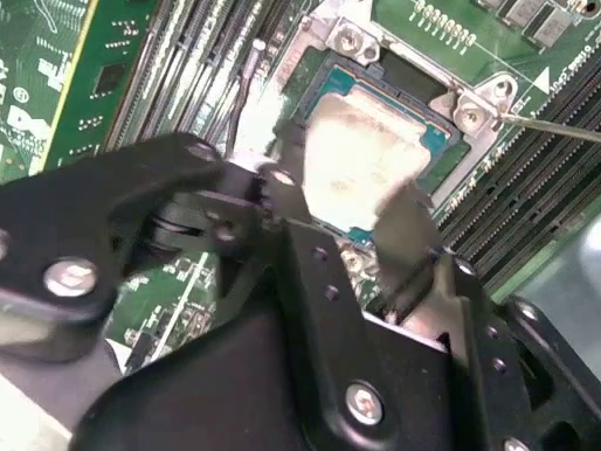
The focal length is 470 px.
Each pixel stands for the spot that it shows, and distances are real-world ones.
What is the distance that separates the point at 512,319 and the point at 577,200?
0.257 ft

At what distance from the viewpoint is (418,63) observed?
5.52 inches

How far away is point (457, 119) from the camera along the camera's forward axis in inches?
5.75

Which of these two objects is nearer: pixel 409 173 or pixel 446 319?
pixel 446 319

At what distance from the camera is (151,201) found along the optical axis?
8.9 cm

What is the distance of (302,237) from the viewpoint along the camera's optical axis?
0.09m

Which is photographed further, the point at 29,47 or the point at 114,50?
the point at 29,47

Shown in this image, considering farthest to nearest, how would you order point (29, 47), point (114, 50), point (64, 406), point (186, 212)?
1. point (29, 47)
2. point (114, 50)
3. point (186, 212)
4. point (64, 406)

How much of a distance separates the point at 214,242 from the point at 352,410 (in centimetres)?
5.2

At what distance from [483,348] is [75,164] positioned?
0.268 ft

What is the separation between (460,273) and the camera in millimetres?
116

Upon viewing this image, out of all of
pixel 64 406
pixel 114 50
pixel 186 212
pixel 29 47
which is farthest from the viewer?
pixel 29 47

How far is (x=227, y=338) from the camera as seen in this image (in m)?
0.07

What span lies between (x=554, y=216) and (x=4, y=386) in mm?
172

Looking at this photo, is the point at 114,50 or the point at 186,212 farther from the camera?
the point at 114,50

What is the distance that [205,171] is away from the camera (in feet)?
0.34

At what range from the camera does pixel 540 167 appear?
154mm

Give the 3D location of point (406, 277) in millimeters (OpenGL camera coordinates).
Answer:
(30, -15, -133)

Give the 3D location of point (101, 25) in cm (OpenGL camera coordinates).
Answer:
(-5.1, 5.1, -11.7)

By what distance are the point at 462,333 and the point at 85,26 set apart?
11.3 cm

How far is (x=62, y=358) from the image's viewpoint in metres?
0.06

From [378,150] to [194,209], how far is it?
0.249ft

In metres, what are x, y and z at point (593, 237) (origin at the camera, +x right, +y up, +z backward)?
(0.109, -0.005, -0.168)
